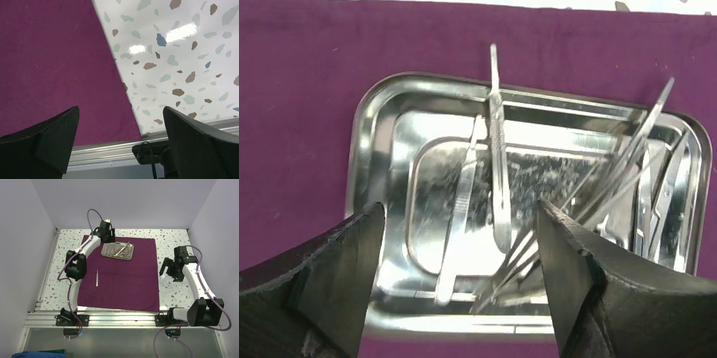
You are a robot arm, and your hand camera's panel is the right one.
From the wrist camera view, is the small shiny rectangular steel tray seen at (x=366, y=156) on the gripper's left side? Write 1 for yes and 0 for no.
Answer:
1
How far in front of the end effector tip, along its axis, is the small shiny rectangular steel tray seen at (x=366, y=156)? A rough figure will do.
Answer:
2 inches
